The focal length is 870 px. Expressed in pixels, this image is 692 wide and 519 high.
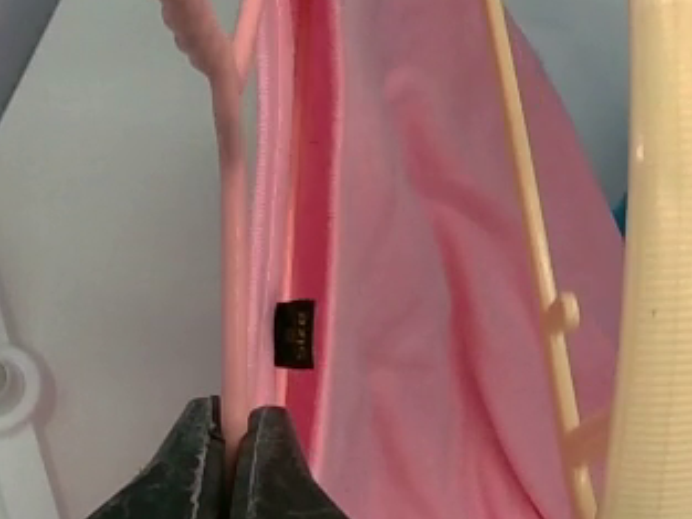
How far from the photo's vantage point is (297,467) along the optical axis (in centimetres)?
11.0

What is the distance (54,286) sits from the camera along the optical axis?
0.563 meters

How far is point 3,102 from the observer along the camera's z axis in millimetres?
631

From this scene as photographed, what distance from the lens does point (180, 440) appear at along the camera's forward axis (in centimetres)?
12.0

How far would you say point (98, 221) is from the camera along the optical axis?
1.910ft

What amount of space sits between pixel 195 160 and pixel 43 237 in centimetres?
11.7

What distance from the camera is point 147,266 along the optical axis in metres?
0.570

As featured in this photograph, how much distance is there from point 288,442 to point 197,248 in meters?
0.465

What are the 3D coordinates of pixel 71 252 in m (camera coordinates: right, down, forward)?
(-0.184, -0.004, 0.573)

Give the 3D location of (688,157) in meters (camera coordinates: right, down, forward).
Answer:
(0.053, -0.015, 0.140)

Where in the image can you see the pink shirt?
[447,206]

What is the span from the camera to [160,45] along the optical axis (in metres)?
0.638

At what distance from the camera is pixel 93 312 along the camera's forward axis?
55.7cm

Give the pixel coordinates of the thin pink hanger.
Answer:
[233,162]
